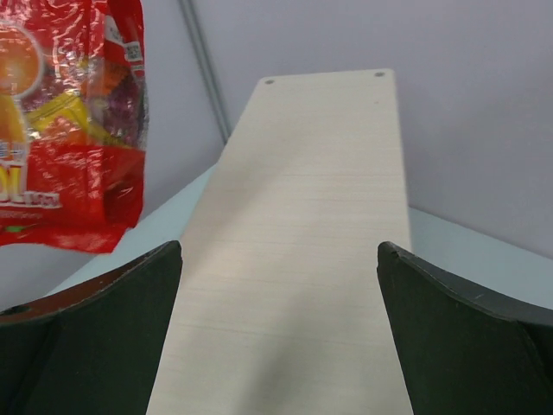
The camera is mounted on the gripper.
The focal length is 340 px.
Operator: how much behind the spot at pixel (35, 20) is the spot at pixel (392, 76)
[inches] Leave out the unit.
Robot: 10.7
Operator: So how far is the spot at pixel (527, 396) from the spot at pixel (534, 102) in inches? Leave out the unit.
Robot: 21.6
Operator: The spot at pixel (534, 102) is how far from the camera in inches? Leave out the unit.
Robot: 18.6
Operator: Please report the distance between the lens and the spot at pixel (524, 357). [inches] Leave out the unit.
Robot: 2.4
